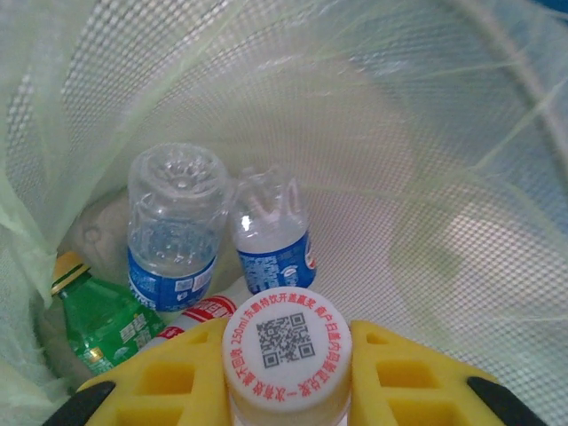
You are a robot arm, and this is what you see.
Prompt: For this image, determine the depth of the spot at pixel x=348, y=91.
Response: Roughly 0.164 m.

Prompt: Which is farther away in this picture, the spot at pixel x=358, y=68 or the spot at pixel x=264, y=390?
Response: I think the spot at pixel x=358, y=68.

Prompt: For this image, is the spot at pixel x=457, y=127 less than 0.1 m away from the camera?
Response: No.

Prompt: Has the spot at pixel x=363, y=316 got more than 0.4 m of space between it and the camera?
Response: No.

Prompt: Does the spot at pixel x=352, y=294 appear closer to the camera than the spot at pixel x=447, y=91 in this picture?
Response: No.

Prompt: Report the point-to-point distance between the spot at pixel x=348, y=91 and the spot at pixel x=363, y=316.
Response: I get 0.173 m.

